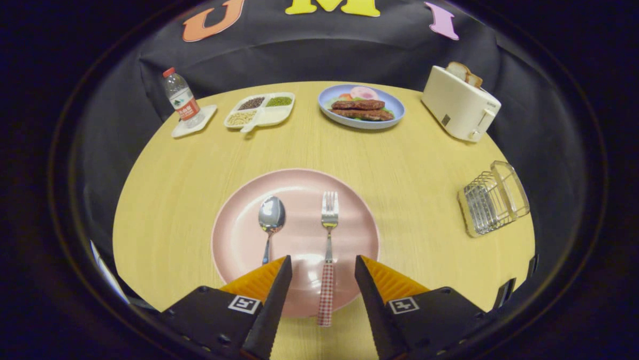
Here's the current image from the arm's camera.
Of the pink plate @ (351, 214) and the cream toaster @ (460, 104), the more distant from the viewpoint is the cream toaster.
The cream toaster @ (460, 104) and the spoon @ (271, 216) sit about 44 centimetres from each other.
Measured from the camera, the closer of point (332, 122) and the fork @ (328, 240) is the fork @ (328, 240).
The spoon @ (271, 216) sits 20 centimetres from the camera.
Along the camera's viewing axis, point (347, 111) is 32 centimetres out.
